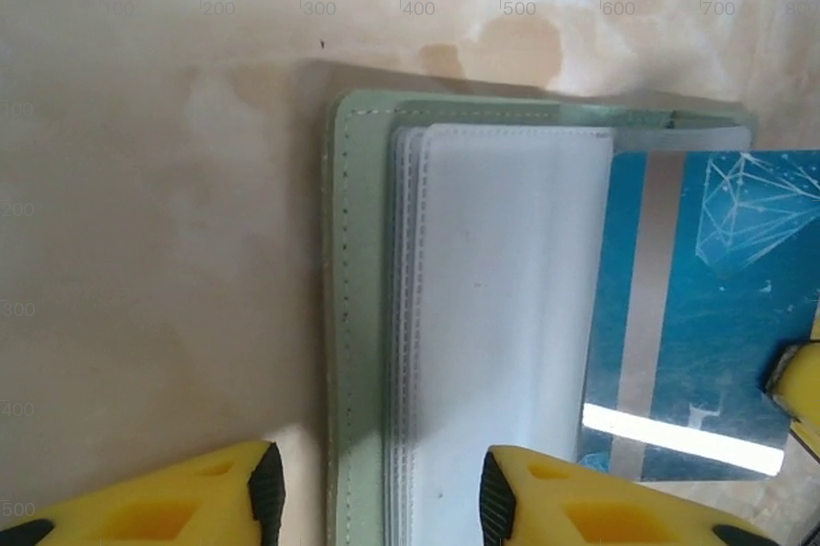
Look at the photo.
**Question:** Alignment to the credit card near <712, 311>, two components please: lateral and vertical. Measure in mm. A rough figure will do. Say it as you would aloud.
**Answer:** Right by seventy-eight millimetres, up by nine millimetres.

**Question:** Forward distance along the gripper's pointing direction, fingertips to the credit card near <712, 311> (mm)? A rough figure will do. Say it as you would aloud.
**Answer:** Forty millimetres.

